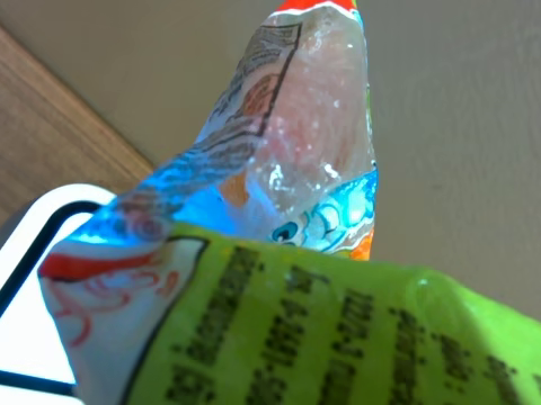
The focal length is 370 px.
For pixel 508,201 and pixel 6,303, whose distance to the camera is larger? Answer in a sentence. I'd go with pixel 508,201.
Taking pixel 5,368 as the reference, how far behind it is pixel 505,223 in depth? Tell me briefly. 7.3 cm behind.
Estimate depth: pixel 440,159. Tell me briefly. 21.5 cm, roughly.
please estimate depth for pixel 44,118
Answer in a sentence. I'd say 26.3 cm.
